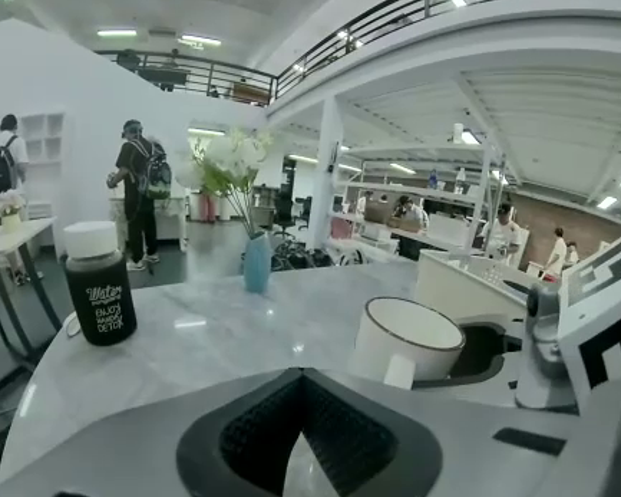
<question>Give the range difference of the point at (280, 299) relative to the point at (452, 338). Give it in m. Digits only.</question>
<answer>0.28</answer>
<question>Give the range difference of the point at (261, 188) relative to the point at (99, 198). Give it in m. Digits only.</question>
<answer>3.26</answer>
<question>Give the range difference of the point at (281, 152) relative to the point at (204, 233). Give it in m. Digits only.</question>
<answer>1.54</answer>
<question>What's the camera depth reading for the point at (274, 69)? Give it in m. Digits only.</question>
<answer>4.17</answer>
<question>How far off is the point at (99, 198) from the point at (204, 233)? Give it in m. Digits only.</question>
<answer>1.88</answer>
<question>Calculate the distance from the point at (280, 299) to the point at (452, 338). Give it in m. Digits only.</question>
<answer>0.33</answer>
